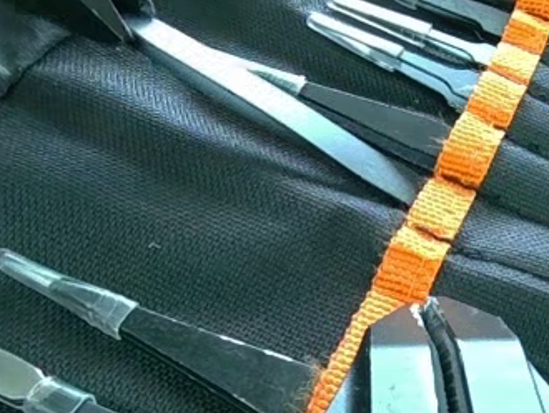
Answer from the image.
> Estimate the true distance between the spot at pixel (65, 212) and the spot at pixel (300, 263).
4.2 centimetres.
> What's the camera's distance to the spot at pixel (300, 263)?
11.3 centimetres.
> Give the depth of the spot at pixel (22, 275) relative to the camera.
11.1 centimetres.
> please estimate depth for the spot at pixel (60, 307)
10.9 centimetres.
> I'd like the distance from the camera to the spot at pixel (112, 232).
11.8 centimetres.
